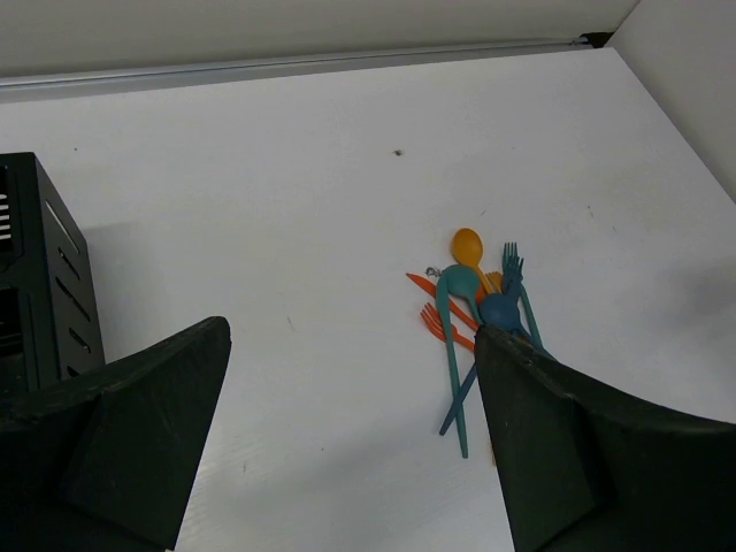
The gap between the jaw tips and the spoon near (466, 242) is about 39 centimetres.
